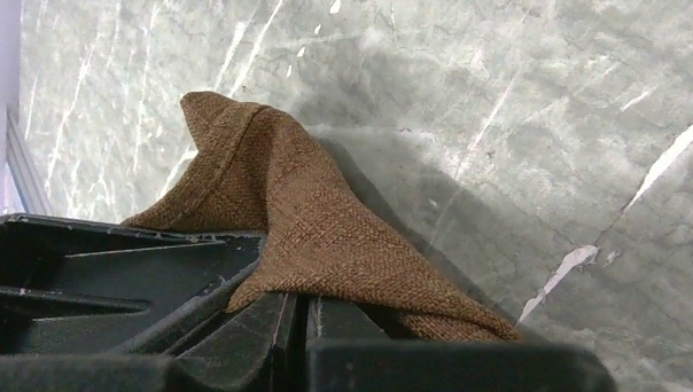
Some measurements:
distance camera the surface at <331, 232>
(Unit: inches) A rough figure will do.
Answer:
about 5 inches
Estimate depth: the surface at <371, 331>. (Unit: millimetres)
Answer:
about 88 millimetres
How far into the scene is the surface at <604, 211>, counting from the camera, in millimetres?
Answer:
about 105 millimetres
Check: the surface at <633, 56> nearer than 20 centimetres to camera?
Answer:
yes
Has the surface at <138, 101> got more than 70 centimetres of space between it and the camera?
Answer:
no
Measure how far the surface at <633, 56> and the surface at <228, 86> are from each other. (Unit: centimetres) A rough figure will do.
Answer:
about 15 centimetres
